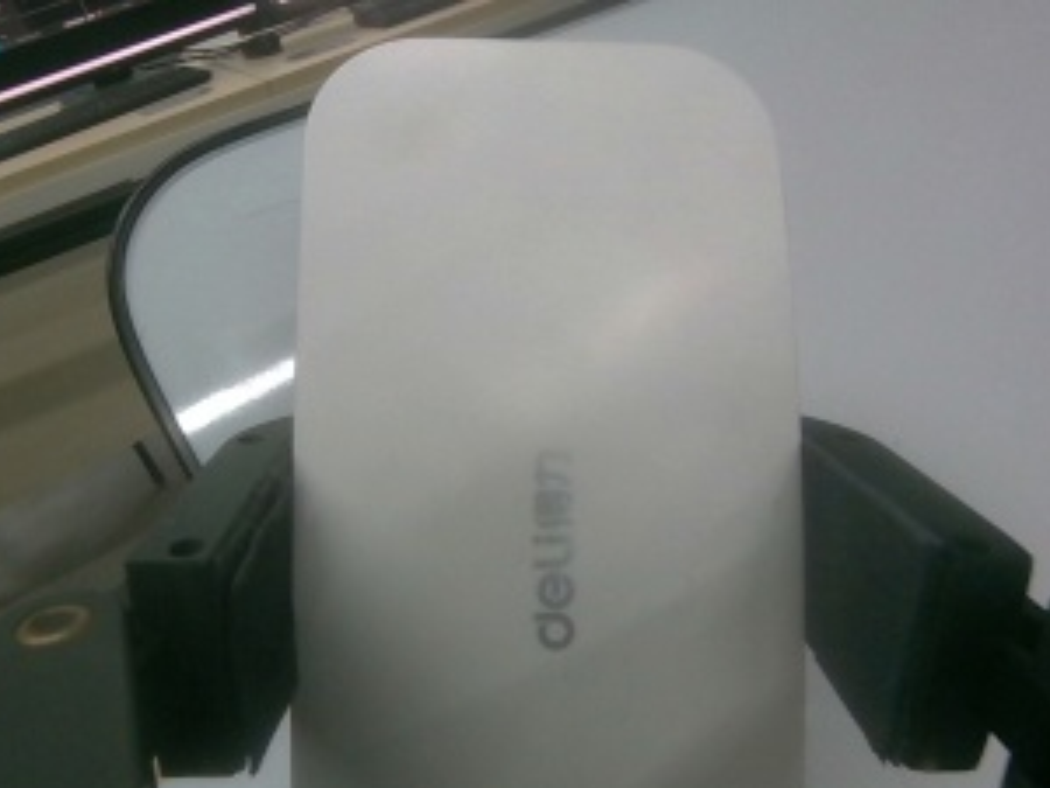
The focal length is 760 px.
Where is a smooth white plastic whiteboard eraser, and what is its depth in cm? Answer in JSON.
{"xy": [547, 548], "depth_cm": 8.7}
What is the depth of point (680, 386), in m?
0.090
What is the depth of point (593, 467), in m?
0.088
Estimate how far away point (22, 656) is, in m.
0.061
